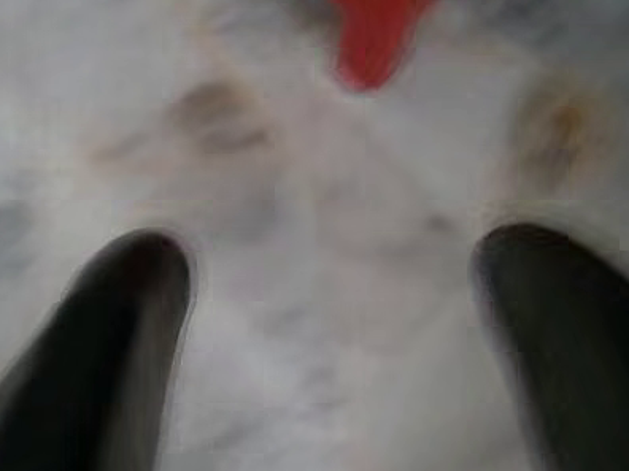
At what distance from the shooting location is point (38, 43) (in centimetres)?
76.3

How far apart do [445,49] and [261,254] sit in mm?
360

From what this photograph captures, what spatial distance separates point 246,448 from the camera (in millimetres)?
663

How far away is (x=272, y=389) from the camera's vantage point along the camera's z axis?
2.233 ft

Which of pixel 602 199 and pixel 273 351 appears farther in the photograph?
pixel 602 199

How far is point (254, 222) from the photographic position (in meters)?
0.722

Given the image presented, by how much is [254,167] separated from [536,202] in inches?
13.78

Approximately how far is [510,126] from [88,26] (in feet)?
1.758

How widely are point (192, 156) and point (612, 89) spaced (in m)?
0.539

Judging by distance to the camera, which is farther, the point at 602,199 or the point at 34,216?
the point at 602,199

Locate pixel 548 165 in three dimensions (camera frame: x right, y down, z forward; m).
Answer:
(0.290, -0.086, 0.822)

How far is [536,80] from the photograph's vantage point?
2.755 ft

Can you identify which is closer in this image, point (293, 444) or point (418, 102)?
point (293, 444)

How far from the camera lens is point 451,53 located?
83.3cm

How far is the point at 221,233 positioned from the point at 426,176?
25.9 centimetres

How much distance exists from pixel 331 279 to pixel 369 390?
0.422ft

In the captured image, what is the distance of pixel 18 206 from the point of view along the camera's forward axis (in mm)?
702

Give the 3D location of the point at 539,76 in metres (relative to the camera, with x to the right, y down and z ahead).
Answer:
(0.283, -0.201, 0.841)

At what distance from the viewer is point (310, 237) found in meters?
0.730

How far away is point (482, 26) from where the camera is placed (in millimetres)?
845

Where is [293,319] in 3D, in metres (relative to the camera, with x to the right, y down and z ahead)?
(-0.024, 0.092, 0.702)
